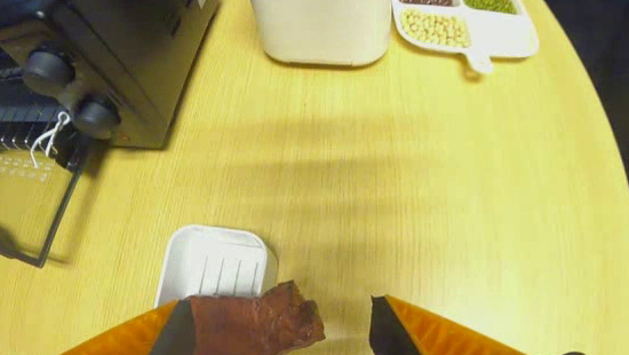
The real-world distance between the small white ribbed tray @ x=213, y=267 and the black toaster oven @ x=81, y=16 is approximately 0.224 m.
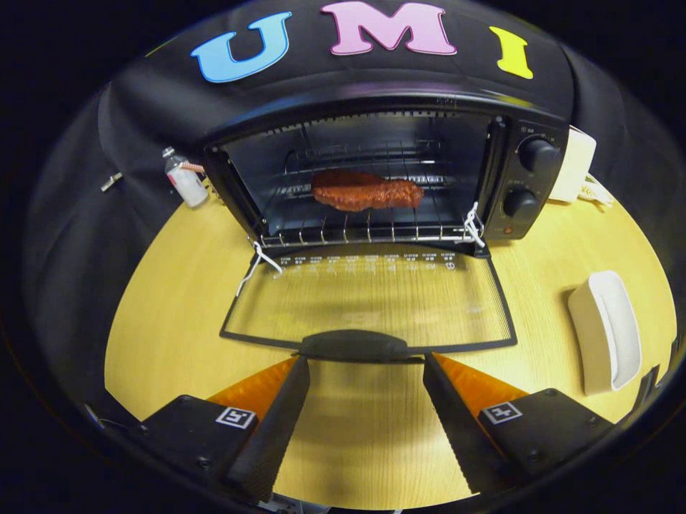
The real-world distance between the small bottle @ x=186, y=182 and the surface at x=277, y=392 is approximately 0.510 m.
